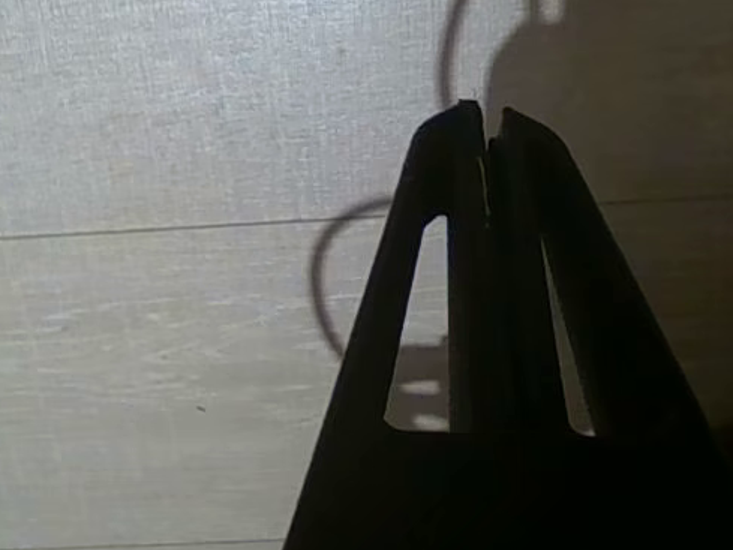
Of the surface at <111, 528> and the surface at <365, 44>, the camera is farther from the surface at <111, 528>.
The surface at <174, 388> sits 0.523 m from the camera.
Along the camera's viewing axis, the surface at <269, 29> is 0.430 m out.
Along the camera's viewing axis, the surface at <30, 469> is 0.555 m out.
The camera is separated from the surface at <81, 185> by 0.471 m.
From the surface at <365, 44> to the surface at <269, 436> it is 0.222 m.
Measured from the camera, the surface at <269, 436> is 0.535 m away.
